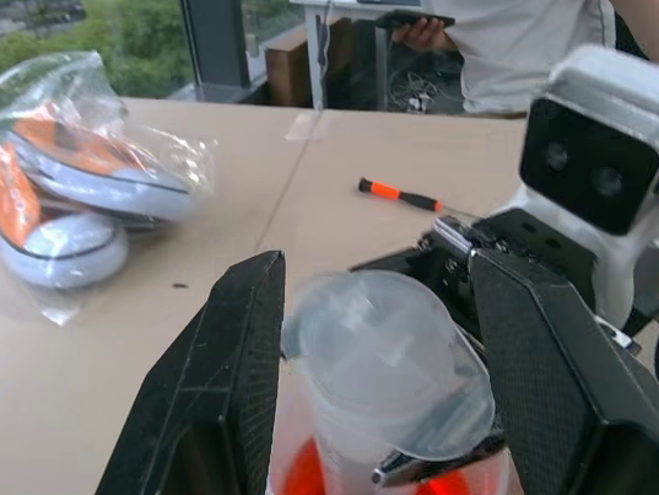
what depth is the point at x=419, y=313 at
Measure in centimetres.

Close to 13.5 centimetres.

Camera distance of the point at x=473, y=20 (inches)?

Looks like 37.1 inches.

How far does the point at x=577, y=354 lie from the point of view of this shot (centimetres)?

I'd estimate 6.3 centimetres.

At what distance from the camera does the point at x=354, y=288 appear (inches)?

Estimated at 5.6 inches.

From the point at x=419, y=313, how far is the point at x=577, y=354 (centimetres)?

My estimate is 7.2 centimetres.

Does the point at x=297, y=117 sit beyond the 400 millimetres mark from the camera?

Yes.

